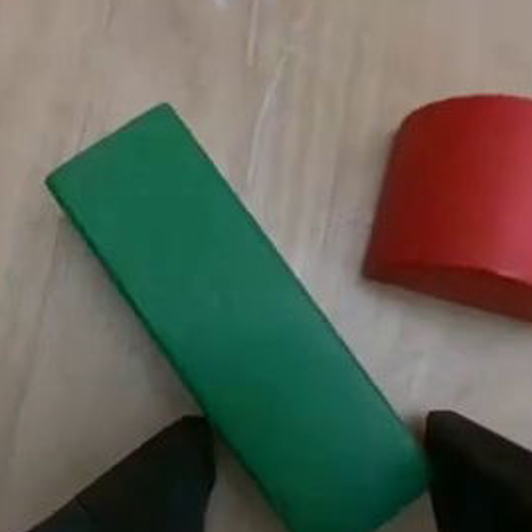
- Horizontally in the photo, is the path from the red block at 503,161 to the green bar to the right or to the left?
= left
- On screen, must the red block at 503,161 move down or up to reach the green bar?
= down
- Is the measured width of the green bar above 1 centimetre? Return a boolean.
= true
